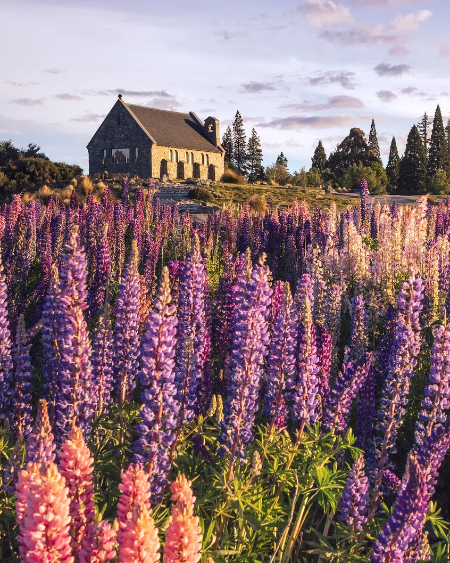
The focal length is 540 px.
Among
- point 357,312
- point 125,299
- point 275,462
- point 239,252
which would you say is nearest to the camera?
point 275,462

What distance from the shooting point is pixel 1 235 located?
30.1 feet

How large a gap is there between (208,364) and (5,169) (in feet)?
136

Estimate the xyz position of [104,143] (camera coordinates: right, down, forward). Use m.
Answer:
(-12.58, -14.45, 56.54)

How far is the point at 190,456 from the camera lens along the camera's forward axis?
3.41 metres

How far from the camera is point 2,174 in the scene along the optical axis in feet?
126

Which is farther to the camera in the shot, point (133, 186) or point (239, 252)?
point (133, 186)

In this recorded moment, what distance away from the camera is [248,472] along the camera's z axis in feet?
10.5

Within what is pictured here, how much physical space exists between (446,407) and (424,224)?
621cm

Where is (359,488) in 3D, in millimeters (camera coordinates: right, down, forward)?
(671, 1026, 2722)

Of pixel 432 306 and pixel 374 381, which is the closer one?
pixel 374 381

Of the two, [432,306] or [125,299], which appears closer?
[125,299]

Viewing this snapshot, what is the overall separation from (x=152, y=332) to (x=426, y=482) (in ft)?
4.52

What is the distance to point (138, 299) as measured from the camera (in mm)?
4008

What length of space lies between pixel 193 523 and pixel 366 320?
4.06 metres

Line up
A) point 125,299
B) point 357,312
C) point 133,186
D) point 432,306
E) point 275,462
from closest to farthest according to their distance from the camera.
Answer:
1. point 275,462
2. point 125,299
3. point 357,312
4. point 432,306
5. point 133,186

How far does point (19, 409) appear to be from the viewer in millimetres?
3661

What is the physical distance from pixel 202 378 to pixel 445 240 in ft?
18.7

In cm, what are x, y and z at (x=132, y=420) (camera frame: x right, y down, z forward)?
(-70, 105, 415)

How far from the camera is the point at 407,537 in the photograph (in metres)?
2.20

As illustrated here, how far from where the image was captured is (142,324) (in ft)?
15.6

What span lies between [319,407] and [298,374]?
1.56 ft

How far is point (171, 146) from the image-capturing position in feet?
186
